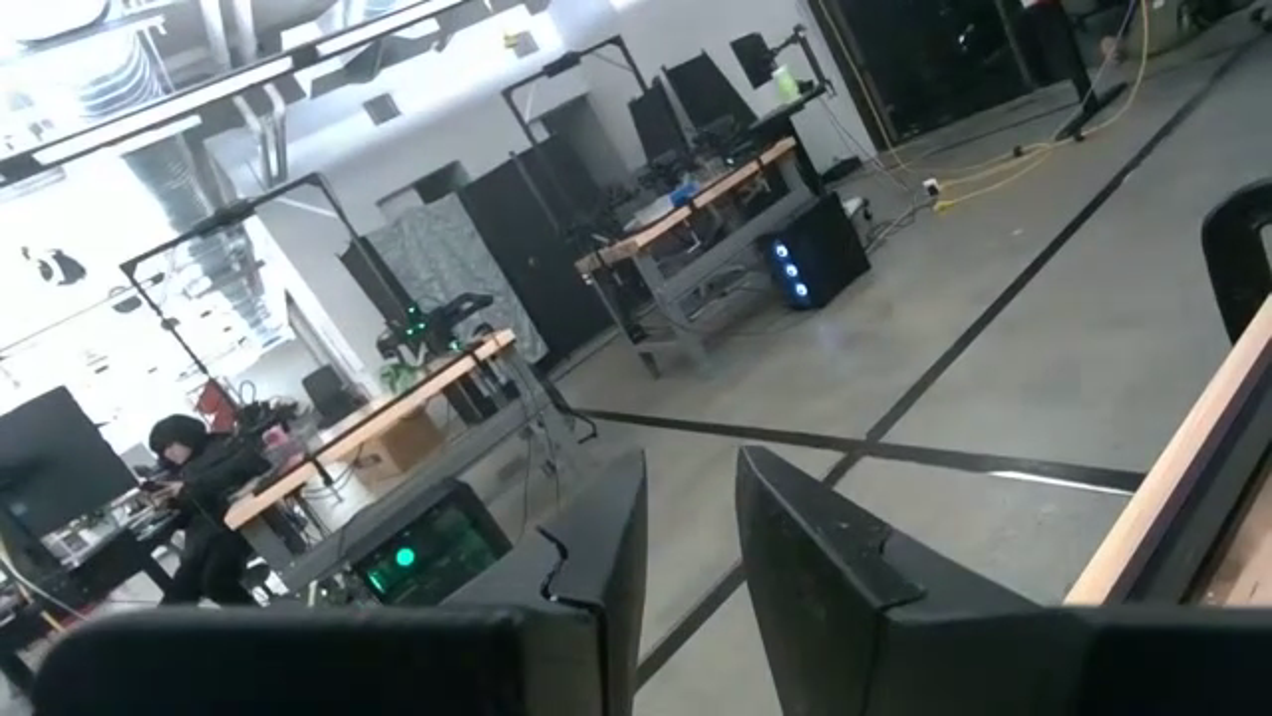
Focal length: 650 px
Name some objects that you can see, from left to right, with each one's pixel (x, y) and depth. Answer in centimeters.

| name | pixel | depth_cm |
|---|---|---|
| black computer monitor | [56, 468] | 237.8 |
| black office chair | [332, 398] | 354.0 |
| black computer monitor | [660, 134] | 401.1 |
| black computer monitor | [702, 90] | 403.1 |
| black computer monitor | [752, 52] | 397.5 |
| black computer tower | [819, 253] | 353.9 |
| black office chair | [1239, 265] | 46.5 |

